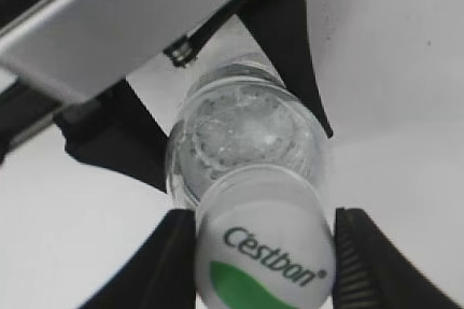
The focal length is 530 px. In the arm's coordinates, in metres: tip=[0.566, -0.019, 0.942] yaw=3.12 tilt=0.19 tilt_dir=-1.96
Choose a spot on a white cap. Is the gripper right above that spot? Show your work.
White cap: pixel (264, 265)
Going straight down, the gripper lands at: (266, 249)
Gap right in the image: about -0.001 m
Gap up in the image: about 0.002 m
Image right, in the arm's axes = (cos(yaw), sin(yaw)) = (cos(3.12), sin(3.12)) = (-1.000, 0.022)
Image up, in the arm's axes = (-sin(yaw), cos(yaw)) = (-0.022, -1.000)
Move = gap right * image right + gap up * image up = -0.001 * (-1.000, 0.022) + 0.002 * (-0.022, -1.000) = (0.001, -0.002) m
New position = tip + move = (0.566, -0.019) + (0.001, -0.002) = (0.567, -0.021) m
Length of the move = sqrt(0.001^2 + (-0.002)^2) = 0.002 m
Lined up (within 0.02 m)? 0.002 < 0.02, so yes
